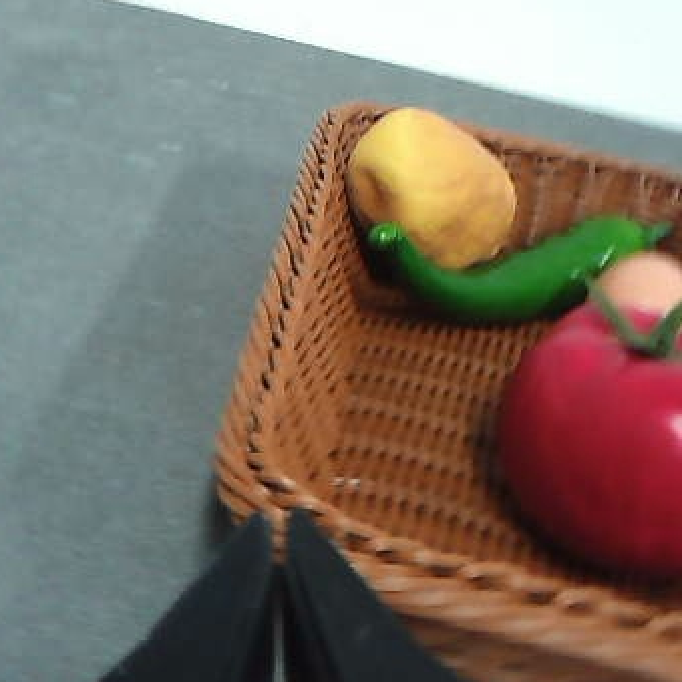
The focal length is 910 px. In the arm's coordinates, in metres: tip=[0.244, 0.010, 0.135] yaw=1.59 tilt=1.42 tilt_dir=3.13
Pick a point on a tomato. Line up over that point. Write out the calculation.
Tomato: at (646, 459)
Spot straight below the gripper: below the image
Gap right in the image ≈ 0.108 m
Gap up in the image ≈ 0.101 m
Image right, in the arm's axes = (cos(yaw), sin(yaw)) = (cos(1.59), sin(1.59)) = (-0.019, 1.000)
Image up, in the arm's axes = (-sin(yaw), cos(yaw)) = (-1.000, -0.019)
Move = gap right · image right + gap up · image up = 0.108 · (-0.019, 1.000) + 0.101 · (-1.000, -0.019) = (-0.103, 0.106) m
Target = tip + move = (0.244, 0.010) + (-0.103, 0.106) = (0.141, 0.116) m
Length of the move = √((-0.103)² + 0.106²) = 0.148 m
Lined up already (within 0.02 m)? 0.148 ≥ 0.02, so no
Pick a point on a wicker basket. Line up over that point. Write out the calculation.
Wicker basket: at (365, 399)
Spot straight below the gripper: below the image
Gap right in the image ≈ 0.050 m
Gap up in the image ≈ 0.183 m
Image right, in the arm's axes = (cos(yaw), sin(yaw)) = (cos(1.59), sin(1.59)) = (-0.019, 1.000)
Image up, in the arm's axes = (-sin(yaw), cos(yaw)) = (-1.000, -0.019)
Move = gap right · image right + gap up · image up = 0.050 · (-0.019, 1.000) + 0.183 · (-1.000, -0.019) = (-0.184, 0.047) m
Target = tip + move = (0.244, 0.010) + (-0.184, 0.047) = (0.060, 0.057) m
Length of the move = √((-0.184)² + 0.047²) = 0.190 m
Lined up already (within 0.02 m)? 0.190 ≥ 0.02, so no
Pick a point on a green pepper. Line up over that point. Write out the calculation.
Green pepper: at (538, 282)
Spot straight below the gripper: below the image
Gap right in the image ≈ 0.123 m
Gap up in the image ≈ 0.248 m
Image right, in the arm's axes = (cos(yaw), sin(yaw)) = (cos(1.59), sin(1.59)) = (-0.019, 1.000)
Image up, in the arm's axes = (-sin(yaw), cos(yaw)) = (-1.000, -0.019)
Move = gap right · image right + gap up · image up = 0.123 · (-0.019, 1.000) + 0.248 · (-1.000, -0.019) = (-0.250, 0.118) m
Target = tip + move = (0.244, 0.010) + (-0.250, 0.118) = (-0.006, 0.128) m
Length of the move = √((-0.250)² + 0.118²) = 0.276 m
Lined up already (within 0.02 m)? 0.276 ≥ 0.02, so no
